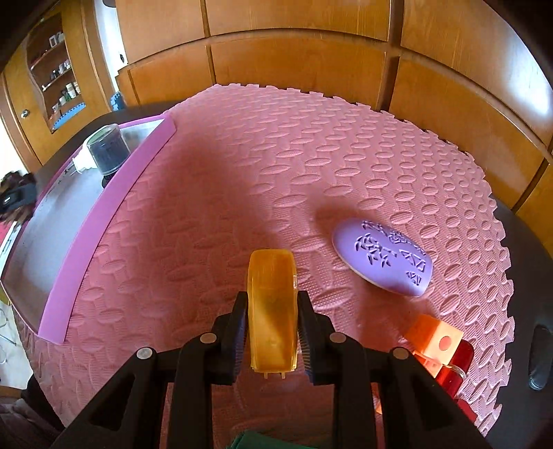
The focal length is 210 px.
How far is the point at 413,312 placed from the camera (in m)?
0.118

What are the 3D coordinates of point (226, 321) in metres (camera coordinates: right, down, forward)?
(-0.021, 0.037, 0.092)

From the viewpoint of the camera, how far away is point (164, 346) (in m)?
0.111

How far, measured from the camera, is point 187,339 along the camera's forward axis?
115mm

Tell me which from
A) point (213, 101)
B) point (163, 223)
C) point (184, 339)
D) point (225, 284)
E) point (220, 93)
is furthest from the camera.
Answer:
point (220, 93)

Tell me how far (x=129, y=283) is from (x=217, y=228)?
8.4 centimetres

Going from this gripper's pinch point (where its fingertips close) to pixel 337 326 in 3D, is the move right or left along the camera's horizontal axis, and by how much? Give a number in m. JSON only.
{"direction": "right", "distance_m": 0.038}

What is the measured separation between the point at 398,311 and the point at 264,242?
0.107m

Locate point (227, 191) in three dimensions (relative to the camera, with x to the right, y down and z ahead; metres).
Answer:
(-0.040, -0.044, 0.182)

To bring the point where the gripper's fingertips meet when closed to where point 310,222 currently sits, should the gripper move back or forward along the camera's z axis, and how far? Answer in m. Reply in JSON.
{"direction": "forward", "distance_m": 0.032}

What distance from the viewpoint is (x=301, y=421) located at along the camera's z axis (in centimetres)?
8.7

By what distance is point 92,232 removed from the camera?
0.459ft

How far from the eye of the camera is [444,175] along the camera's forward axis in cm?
19.9

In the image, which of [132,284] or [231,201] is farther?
[231,201]

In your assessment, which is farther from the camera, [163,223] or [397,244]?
[163,223]

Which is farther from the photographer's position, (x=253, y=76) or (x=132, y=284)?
(x=253, y=76)

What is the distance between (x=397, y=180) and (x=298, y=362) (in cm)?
19.5

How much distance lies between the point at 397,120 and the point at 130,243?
1.351 feet

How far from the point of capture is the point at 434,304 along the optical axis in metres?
0.120

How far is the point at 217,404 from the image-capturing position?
93mm

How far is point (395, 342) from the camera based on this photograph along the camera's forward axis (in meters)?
0.109

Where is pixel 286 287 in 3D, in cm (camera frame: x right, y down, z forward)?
(0.7, 2.3, 10.6)

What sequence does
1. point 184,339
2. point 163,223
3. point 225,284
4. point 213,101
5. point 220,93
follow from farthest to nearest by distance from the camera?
point 220,93 > point 213,101 > point 163,223 > point 225,284 > point 184,339

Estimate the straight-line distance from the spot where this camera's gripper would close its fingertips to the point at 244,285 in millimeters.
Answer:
22

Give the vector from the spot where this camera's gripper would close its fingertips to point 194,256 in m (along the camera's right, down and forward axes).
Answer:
(-0.058, -0.025, 0.018)

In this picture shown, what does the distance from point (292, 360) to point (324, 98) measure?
38.4 cm

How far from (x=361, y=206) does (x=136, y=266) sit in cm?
19.2
